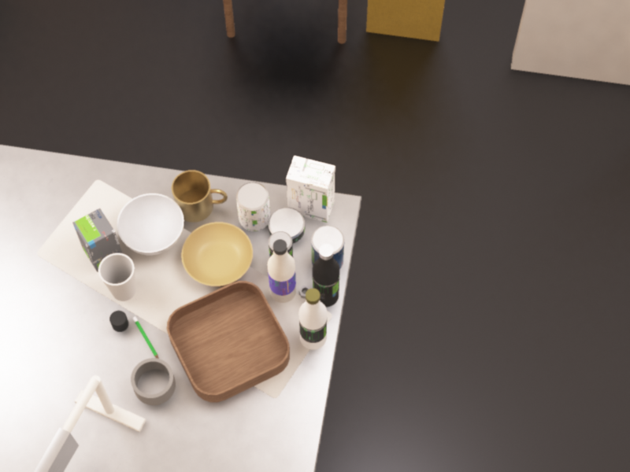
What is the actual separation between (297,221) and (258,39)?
1474 mm

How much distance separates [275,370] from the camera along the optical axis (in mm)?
2608

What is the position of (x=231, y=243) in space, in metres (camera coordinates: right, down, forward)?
(-0.193, 0.017, 2.779)

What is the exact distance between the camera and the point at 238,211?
9.062 feet

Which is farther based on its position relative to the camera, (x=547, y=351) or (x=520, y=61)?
(x=520, y=61)

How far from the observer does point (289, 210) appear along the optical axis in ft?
9.149

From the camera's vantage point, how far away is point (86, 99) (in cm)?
398.8

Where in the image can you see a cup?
(118,276)

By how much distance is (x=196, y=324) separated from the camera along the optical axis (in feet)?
8.831

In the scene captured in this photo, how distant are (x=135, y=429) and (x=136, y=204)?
0.533m

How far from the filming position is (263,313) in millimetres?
2703

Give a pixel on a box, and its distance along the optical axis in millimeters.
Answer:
[97, 237], 2647 millimeters

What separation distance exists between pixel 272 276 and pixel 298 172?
0.816 ft

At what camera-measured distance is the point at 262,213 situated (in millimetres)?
2736

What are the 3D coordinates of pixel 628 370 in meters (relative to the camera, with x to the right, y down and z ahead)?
(0.925, 0.397, 3.544)

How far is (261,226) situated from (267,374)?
370 millimetres

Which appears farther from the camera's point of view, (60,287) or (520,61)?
(520,61)

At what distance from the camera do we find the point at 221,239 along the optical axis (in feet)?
9.132

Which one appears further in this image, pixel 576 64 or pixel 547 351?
pixel 576 64
